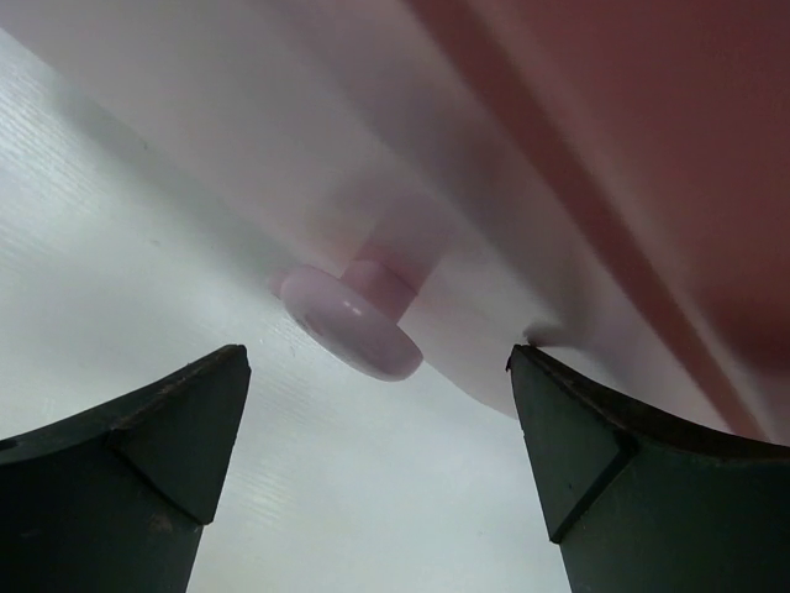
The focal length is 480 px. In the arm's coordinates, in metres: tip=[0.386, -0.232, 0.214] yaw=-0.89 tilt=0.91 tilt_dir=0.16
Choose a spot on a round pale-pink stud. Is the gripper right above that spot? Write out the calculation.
Round pale-pink stud: at (353, 323)
Spot straight below the gripper: (228, 295)
Offset right in the picture ≈ -0.014 m (as if seen from straight overhead; perspective puts the point's pixel right of the landing spot)
Offset up in the picture ≈ 0.013 m (as if seen from straight overhead; perspective puts the point's pixel below the landing spot)
Picture right, in the arm's axes = (cos(yaw), sin(yaw)) = (cos(-0.89), sin(-0.89)) = (0.629, -0.777)
Picture up, in the arm's axes = (-sin(yaw), cos(yaw)) = (0.777, 0.629)
Move = offset right × picture right + offset up × picture up = -0.014 × (0.629, -0.777) + 0.013 × (0.777, 0.629) = (0.001, 0.019) m
New position = tip + move = (0.386, -0.232) + (0.001, 0.019) = (0.387, -0.213) m
Distance to move = √(0.001² + 0.019²) = 0.019 m
Lined up (within 0.02 m)? 0.019 < 0.02, so yes
